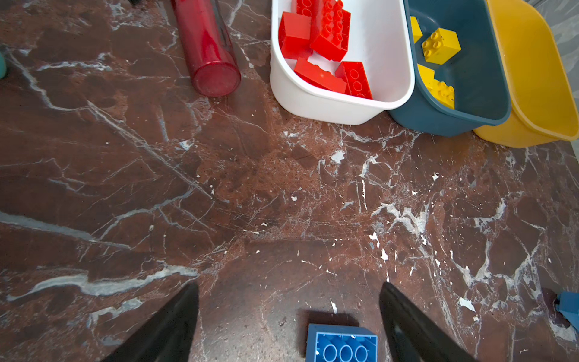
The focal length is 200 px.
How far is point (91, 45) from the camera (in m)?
0.201
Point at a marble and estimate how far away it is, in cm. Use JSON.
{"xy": [161, 186], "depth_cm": 19.1}
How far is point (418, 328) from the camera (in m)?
0.067
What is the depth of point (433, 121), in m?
0.258
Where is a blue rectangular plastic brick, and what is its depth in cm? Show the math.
Location: (340, 343)
Opposite edges: (307, 342), (377, 342)
Size in the image = 377 - 307 = 70 px
True size ~ 6.8 cm
Distance = focal length * true size / size in the image = 200 * 6.8 / 70 = 19.4 cm
